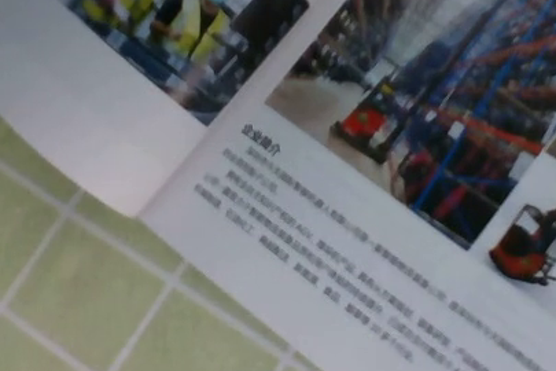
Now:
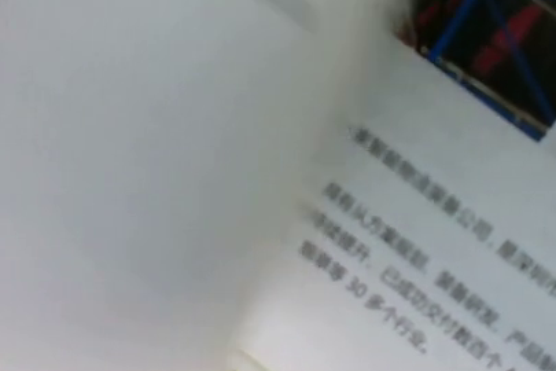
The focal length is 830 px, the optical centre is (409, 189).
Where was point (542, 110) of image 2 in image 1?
[468, 236]
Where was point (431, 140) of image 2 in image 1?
[413, 252]
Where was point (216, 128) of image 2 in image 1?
[301, 246]
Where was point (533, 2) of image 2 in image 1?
[462, 184]
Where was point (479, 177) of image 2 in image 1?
[438, 270]
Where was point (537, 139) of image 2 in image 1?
[466, 249]
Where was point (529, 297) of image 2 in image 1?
[464, 330]
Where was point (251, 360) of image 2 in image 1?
out of view
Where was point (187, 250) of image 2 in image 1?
[283, 311]
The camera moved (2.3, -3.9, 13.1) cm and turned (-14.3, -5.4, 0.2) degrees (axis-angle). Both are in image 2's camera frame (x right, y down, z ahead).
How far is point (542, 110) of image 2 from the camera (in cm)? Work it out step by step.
Same point in image 1: (468, 236)
Lens distortion: small
Corrected for the turn = (468, 236) rotated by (14.3, 5.4, -0.2) degrees = (549, 26)
Disparity in y = 26 - 110 = -84 px
Pixels from centre = 26 - 189 = -163 px
Depth = (focal length * move down - pixels from centre * move ahead) / disparity = (830 * (-3.9) - (-163) * 13.1) / (-84) = (-3237 - (-2135.3)) / (-84) = -1101.7 / (-84) = 13.1 cm
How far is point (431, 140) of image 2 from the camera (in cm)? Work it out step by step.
Same point in image 1: (413, 252)
Lens distortion: small
Corrected for the turn = (413, 252) rotated by (14.3, 5.4, -0.2) degrees = (492, 43)
Disparity in y = 43 - 140 = -97 px
Pixels from centre = 43 - 189 = -146 px
Depth = (focal length * move down - pixels from centre * move ahead) / disparity = (830 * (-3.9) - (-146) * 13.1) / (-97) = (-3237 - (-1912.6)) / (-97) = -1324.4 / (-97) = 13.7 cm
